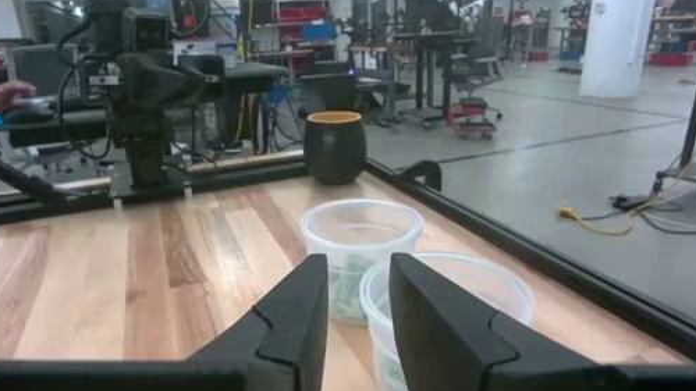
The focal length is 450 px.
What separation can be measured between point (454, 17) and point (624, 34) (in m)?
1.515

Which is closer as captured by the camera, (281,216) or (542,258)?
(542,258)

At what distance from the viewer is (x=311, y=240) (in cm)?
37.5

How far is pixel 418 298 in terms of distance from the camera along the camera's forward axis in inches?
3.42

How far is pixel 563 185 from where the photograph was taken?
124.52 inches

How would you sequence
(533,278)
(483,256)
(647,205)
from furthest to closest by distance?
(647,205) → (483,256) → (533,278)

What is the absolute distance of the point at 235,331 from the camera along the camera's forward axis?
0.221 ft

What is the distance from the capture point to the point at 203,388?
0.119 ft

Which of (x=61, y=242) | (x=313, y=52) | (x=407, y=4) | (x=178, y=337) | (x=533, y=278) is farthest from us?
(x=407, y=4)

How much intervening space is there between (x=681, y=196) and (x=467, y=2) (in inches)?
101.32

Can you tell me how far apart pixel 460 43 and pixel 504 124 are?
0.867 meters

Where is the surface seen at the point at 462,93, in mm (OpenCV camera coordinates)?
(1125, -1005, 4599)

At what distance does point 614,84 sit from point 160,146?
4.743m

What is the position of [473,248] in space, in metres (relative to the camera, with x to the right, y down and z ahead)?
(0.146, 0.062, 0.547)

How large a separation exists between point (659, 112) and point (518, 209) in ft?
8.661

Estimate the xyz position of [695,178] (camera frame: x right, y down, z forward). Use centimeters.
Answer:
(209.8, -10.3, 290.3)

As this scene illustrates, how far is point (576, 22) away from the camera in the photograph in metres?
4.816

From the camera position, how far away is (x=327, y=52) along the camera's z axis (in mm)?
3922

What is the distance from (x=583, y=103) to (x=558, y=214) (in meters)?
2.539

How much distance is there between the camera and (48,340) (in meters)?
0.386

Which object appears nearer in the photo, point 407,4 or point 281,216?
point 281,216

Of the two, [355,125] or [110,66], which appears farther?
[355,125]

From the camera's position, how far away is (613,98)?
4.516 m
